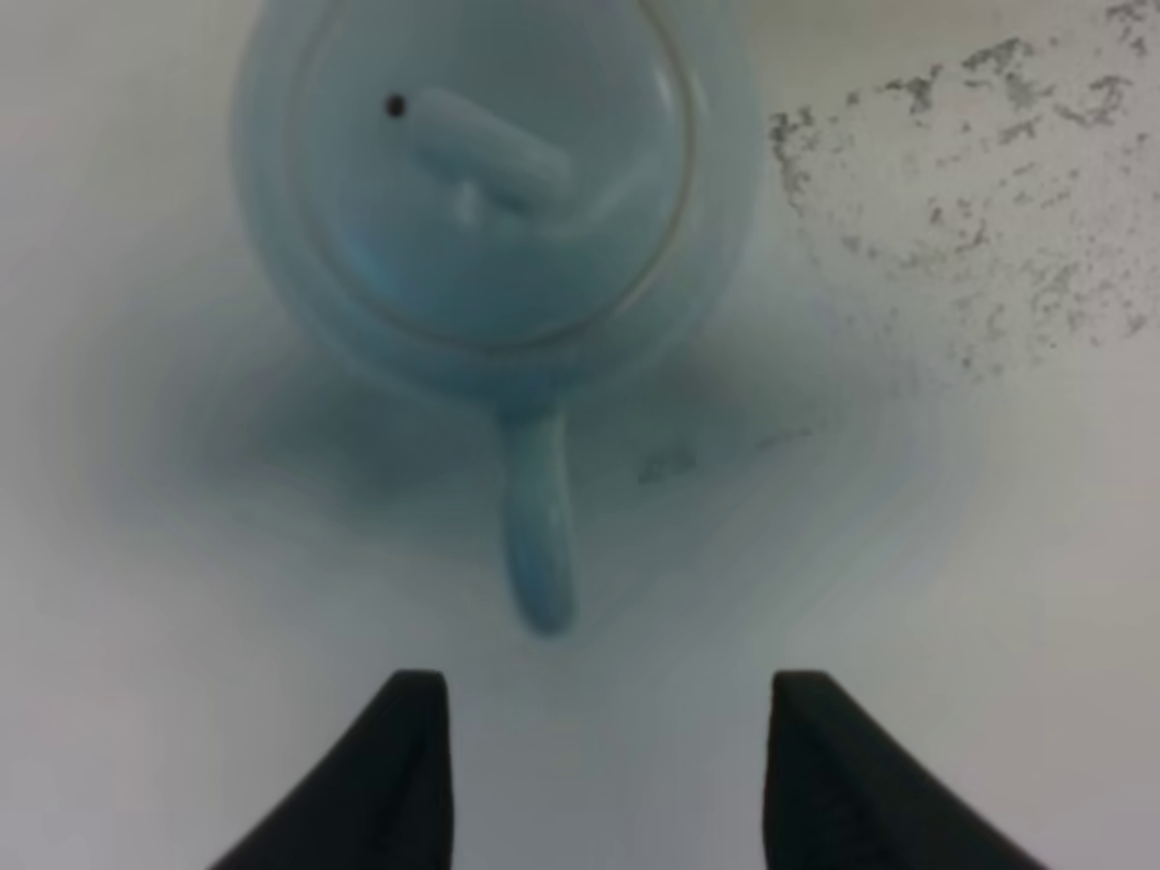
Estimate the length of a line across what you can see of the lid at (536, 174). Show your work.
Physical size: about 7.3 cm
Edge pixels: (287, 174), (689, 174)
Apparent size = 689 - 287 = 402 px
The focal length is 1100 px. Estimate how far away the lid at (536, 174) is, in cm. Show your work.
Depth = focal length * physical size / apparent size = 1100 * 7.3 / 402 = 20.0 cm
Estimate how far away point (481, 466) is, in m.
0.22
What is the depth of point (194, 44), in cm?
20.0
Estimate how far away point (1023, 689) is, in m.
0.22
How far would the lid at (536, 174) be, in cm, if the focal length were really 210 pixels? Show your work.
Depth = focal length * physical size / apparent size = 210 * 7.3 / 402 = 3.8 cm
